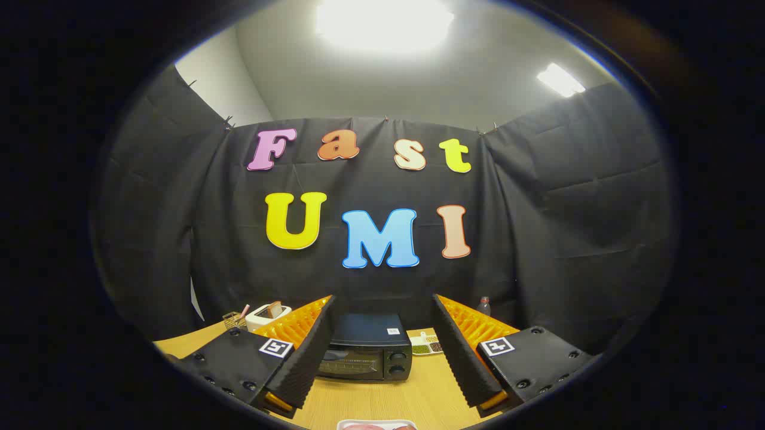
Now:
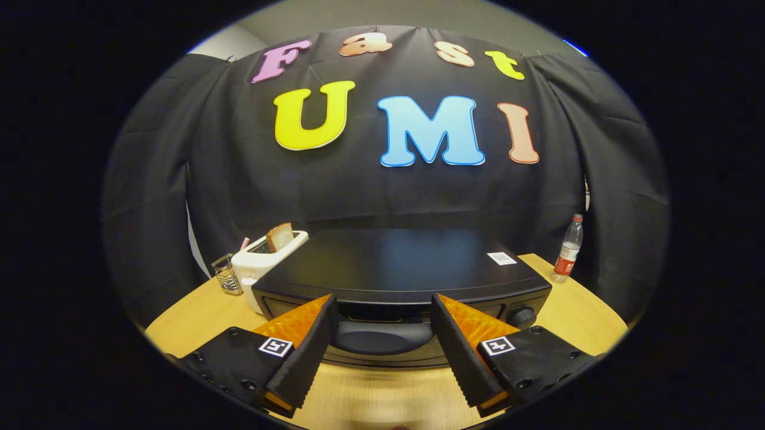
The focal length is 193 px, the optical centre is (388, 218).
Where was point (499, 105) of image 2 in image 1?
[439, 209]
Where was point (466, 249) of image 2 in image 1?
[379, 326]
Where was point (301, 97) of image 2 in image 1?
[286, 202]
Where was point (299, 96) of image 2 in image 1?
[284, 200]
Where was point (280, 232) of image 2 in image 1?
[275, 307]
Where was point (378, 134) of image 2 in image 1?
[341, 242]
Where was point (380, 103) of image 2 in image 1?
[344, 216]
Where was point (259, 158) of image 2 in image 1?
[254, 247]
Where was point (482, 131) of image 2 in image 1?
[419, 237]
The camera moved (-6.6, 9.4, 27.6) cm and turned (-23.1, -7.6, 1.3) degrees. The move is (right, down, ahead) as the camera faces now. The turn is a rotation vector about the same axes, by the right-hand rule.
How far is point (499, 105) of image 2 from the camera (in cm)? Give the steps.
Match in image 1: (439, 209)
Lens distortion: too large to triangulate
Depth ≈ 52.0 cm
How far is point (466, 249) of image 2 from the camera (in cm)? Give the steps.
Match in image 1: (379, 326)
Lens distortion: too large to triangulate
Depth ≈ 26.8 cm
